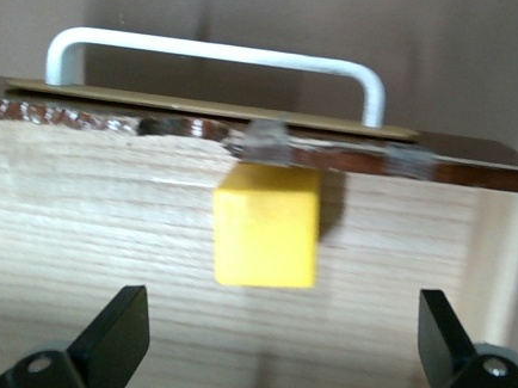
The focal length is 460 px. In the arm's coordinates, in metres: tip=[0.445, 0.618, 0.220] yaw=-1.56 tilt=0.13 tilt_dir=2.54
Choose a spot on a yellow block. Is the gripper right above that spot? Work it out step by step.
Yellow block: at (266, 239)
Where the gripper would land: (302, 231)
Error right in the picture ≈ -0.018 m
Error up in the picture ≈ -0.004 m
Picture right, in the arm's axes = (cos(yaw), sin(yaw)) = (cos(-1.56), sin(-1.56)) = (0.011, -1.000)
Picture up, in the arm's axes = (-sin(yaw), cos(yaw)) = (1.000, 0.011)
Move = error right × picture right + error up × picture up = -0.018 × (0.011, -1.000) + (-0.004) × (1.000, 0.011) = (-0.004, 0.018) m
Target = tip + move = (0.445, 0.618) + (-0.004, 0.018) = (0.441, 0.636) m
Length of the move = √((-0.004)² + 0.018²) = 0.018 m
Lined up (within 0.02 m)? 0.018 < 0.02, so yes
